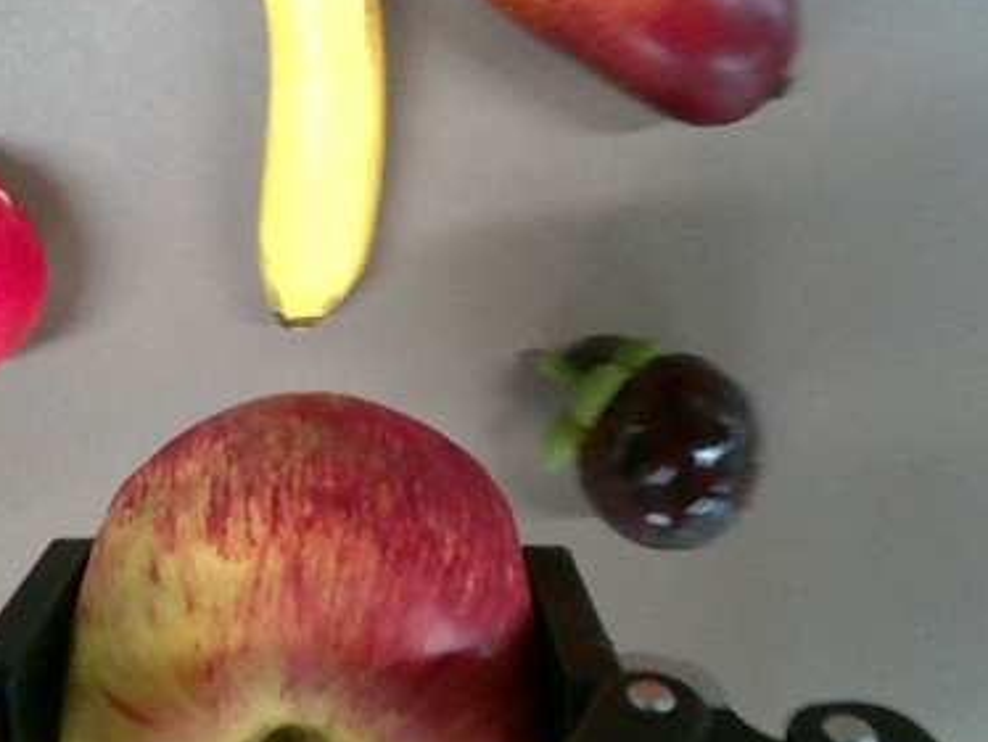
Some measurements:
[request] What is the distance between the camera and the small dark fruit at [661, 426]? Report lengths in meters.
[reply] The depth is 0.307 meters.
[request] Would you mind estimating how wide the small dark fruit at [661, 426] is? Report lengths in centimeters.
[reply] 6.4 centimeters
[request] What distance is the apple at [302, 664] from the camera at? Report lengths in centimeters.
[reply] Maybe 12.0 centimeters.
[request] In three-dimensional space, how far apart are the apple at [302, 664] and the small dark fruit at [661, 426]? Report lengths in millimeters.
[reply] 210 millimeters or so.
